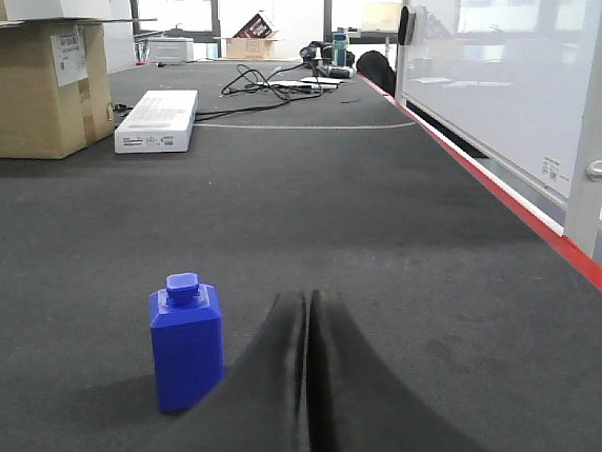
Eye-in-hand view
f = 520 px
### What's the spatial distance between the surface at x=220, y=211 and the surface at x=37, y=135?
46 cm

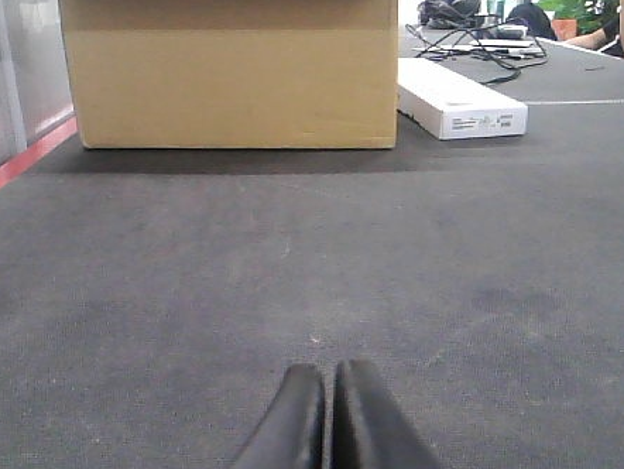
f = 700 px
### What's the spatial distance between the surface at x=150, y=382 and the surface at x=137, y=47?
62 cm

